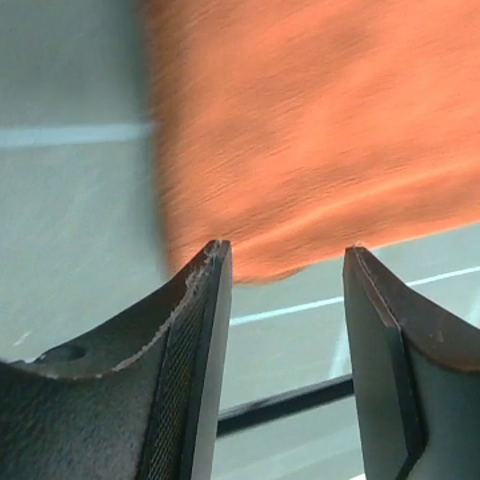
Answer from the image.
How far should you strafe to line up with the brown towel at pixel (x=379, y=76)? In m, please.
0.036 meters to the right
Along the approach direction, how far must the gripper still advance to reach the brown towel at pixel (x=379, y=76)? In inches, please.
3.4 inches
